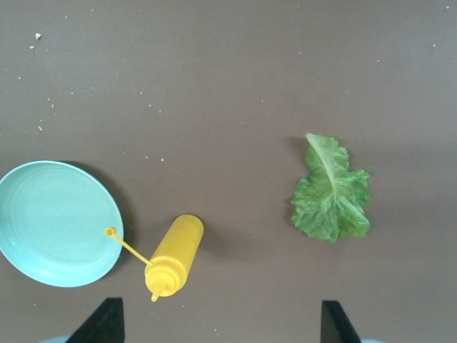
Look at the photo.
Which direction, left or right, would the leaf travel in this view if relocated farther from the gripper on the same side? Answer: right
Which side of the image, right or left, is nearer to the leaf? Answer: right
